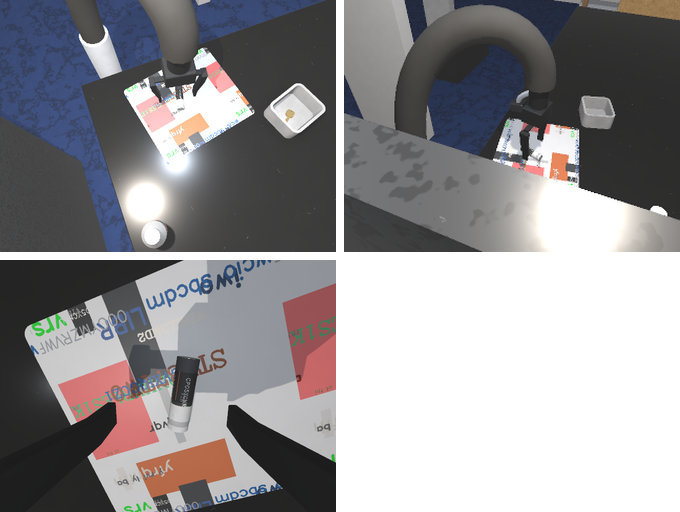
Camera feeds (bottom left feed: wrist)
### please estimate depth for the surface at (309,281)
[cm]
14 centimetres

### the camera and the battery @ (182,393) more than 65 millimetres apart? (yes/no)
Yes

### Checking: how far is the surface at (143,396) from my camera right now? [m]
0.17 metres

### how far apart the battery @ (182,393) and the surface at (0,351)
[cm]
19 centimetres

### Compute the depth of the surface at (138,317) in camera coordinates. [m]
0.15 metres

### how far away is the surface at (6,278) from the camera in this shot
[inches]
6 inches

